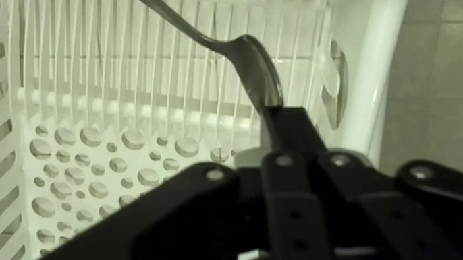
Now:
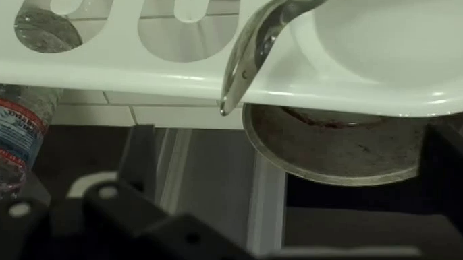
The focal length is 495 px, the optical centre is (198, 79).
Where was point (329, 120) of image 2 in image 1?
out of view
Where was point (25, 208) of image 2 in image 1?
on the gripper
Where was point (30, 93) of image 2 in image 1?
out of view
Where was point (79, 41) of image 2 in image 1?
out of view
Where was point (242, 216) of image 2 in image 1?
out of view
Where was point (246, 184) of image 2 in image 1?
out of view
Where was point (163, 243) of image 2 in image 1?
on the gripper
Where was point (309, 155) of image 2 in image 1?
out of view
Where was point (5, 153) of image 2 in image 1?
out of view
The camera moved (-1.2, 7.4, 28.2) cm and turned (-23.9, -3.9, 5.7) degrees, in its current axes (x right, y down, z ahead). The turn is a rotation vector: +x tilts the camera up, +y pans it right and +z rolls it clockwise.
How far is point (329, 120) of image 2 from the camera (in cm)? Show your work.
Match in image 1: out of view, so can't triangulate
Depth by eye ≈ 44.4 cm
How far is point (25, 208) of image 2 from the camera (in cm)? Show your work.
Match in image 1: it moves with the camera, so can't triangulate
Depth by eye ≈ 10.6 cm
